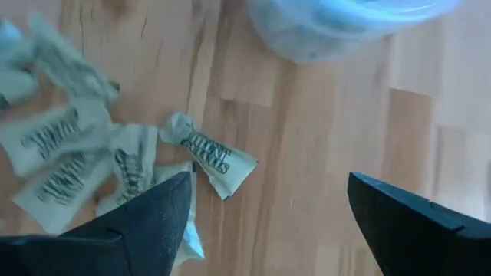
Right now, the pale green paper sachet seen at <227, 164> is 0.05 metres from the gripper tips.
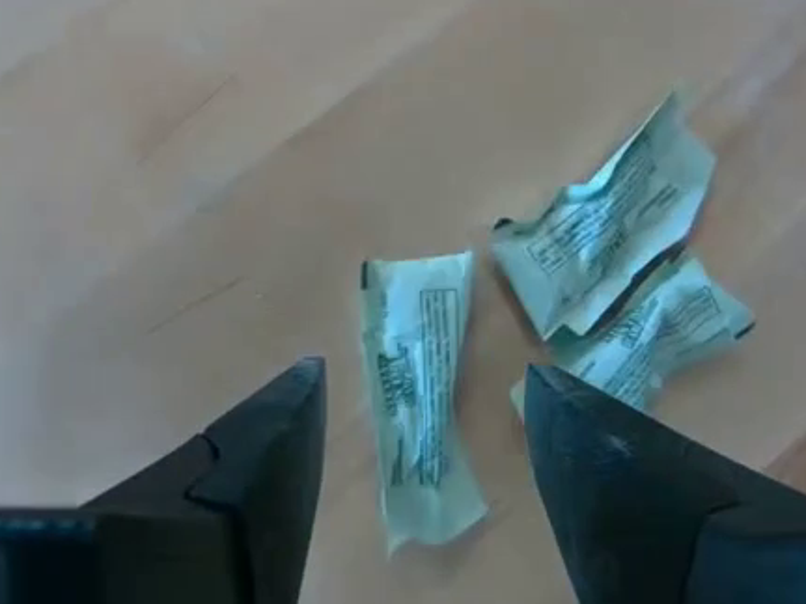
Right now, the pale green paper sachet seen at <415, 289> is 0.03 metres from the gripper tips.
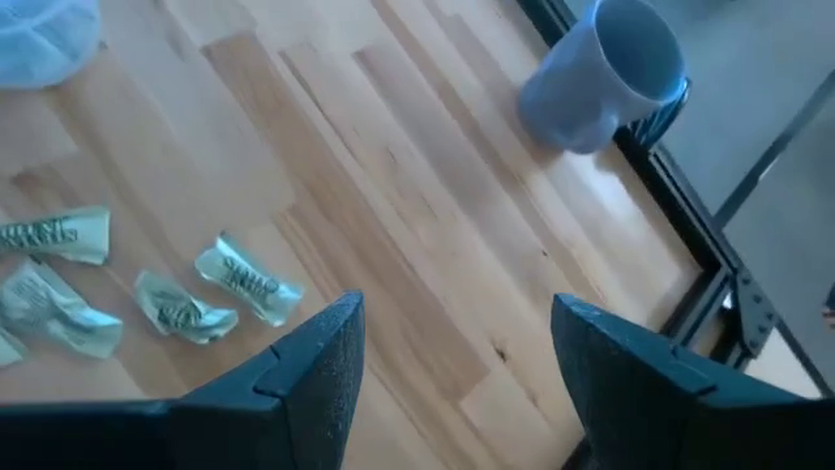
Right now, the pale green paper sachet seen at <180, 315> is 0.19 metres from the gripper tips.
